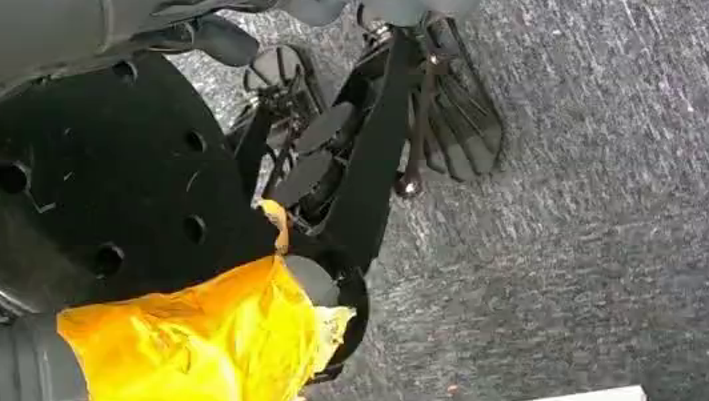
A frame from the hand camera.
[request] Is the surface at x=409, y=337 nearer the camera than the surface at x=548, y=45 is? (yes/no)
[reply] No
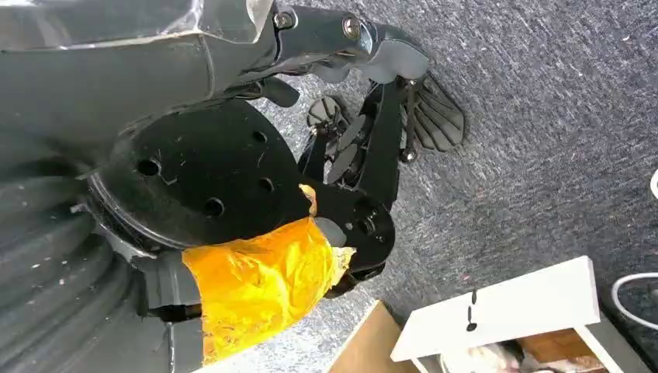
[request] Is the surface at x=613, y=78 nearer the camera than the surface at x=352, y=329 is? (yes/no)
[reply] Yes
